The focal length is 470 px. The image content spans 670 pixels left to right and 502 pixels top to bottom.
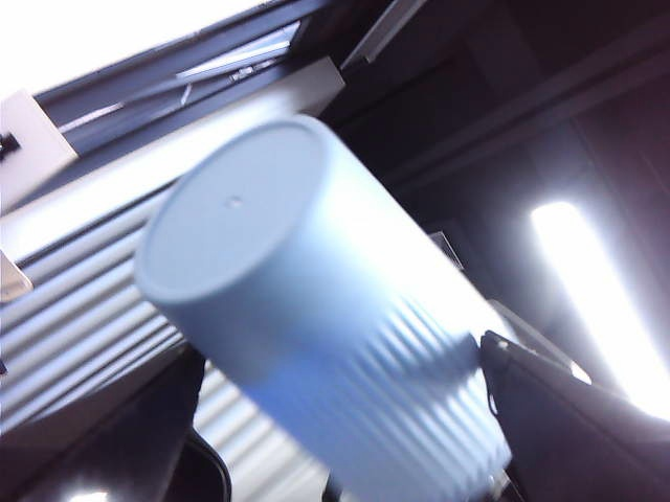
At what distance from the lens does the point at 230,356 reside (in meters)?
0.11

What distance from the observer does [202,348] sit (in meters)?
0.12

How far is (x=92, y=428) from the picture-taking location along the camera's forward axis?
0.08m

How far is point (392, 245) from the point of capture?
0.12 metres

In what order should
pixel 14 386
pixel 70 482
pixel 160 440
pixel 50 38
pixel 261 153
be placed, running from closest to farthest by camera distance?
pixel 70 482 < pixel 160 440 < pixel 261 153 < pixel 50 38 < pixel 14 386

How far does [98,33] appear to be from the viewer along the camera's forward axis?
81.0 cm

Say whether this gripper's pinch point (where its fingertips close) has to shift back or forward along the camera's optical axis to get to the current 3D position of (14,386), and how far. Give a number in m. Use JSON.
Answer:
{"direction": "forward", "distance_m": 1.254}

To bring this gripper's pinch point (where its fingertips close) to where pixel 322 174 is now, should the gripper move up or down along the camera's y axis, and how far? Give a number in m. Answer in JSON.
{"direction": "up", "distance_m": 0.045}

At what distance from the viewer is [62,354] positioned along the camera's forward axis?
55.75 inches

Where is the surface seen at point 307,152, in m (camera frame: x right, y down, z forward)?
(-0.009, -0.025, 0.118)

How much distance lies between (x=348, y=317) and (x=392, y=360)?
1.6 cm

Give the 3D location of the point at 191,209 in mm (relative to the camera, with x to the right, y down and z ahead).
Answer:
(-40, -11, 125)

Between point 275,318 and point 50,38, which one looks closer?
point 275,318

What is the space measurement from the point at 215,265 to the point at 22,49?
0.87 meters

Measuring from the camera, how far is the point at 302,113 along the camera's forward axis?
4.463 ft

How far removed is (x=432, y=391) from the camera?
0.386 ft

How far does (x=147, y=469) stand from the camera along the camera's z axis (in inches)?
3.84

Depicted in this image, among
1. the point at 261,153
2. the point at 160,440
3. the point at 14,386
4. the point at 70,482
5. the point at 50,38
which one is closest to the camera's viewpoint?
the point at 70,482

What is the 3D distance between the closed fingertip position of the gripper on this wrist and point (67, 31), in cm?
86.4

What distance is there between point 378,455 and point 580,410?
2.07 inches

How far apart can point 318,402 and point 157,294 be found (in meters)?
0.05

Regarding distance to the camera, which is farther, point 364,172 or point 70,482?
point 364,172

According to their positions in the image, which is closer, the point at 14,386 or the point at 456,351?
the point at 456,351

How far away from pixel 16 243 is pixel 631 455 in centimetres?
139.1

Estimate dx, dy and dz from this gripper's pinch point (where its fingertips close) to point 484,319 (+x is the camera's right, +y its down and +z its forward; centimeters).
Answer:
(4.0, -0.7, 0.3)

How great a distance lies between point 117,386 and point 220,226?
0.04 m

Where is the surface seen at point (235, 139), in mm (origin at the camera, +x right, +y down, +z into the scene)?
(-31, -32, 135)
